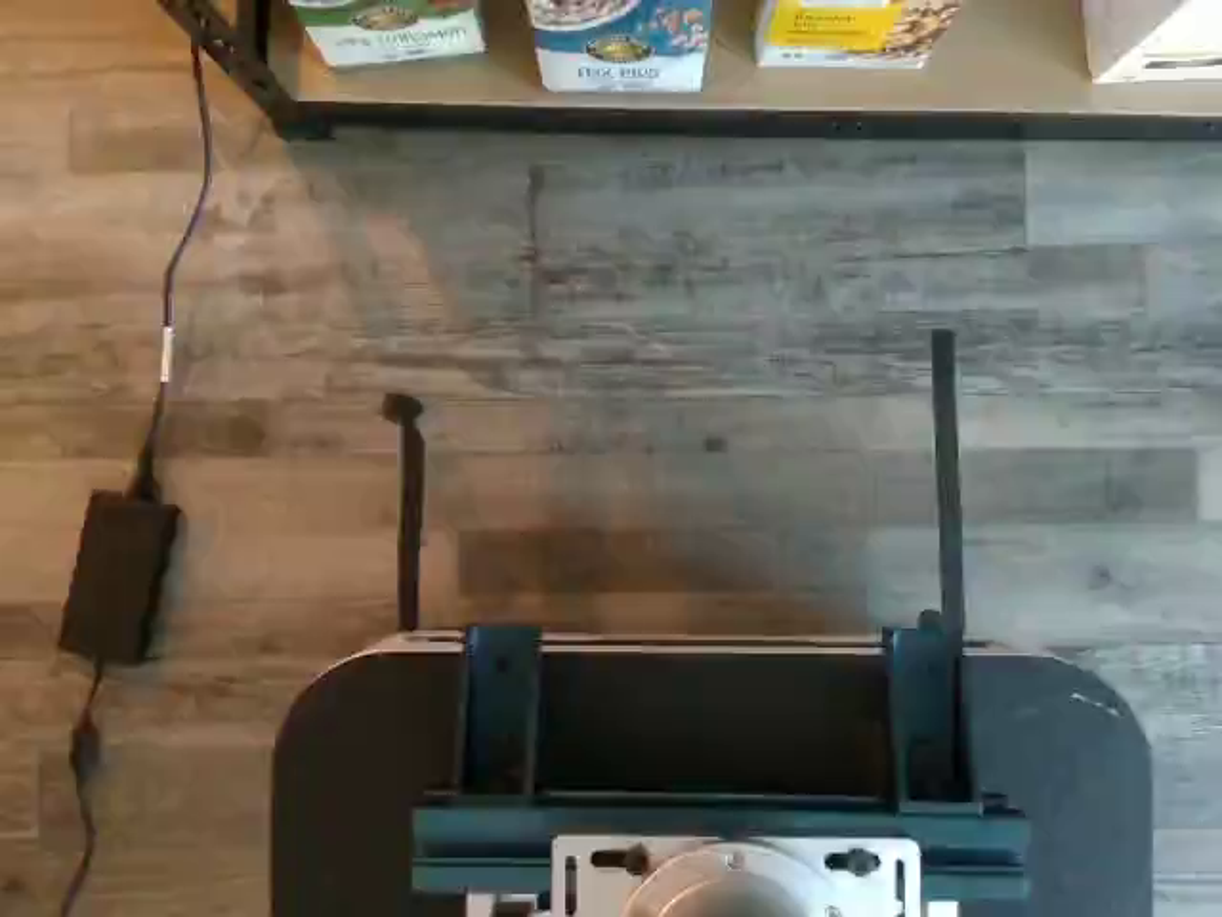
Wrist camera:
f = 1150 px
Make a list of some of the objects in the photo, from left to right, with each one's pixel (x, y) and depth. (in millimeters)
- black power adapter: [125, 545], 986 mm
- blue cereal box: [581, 44], 822 mm

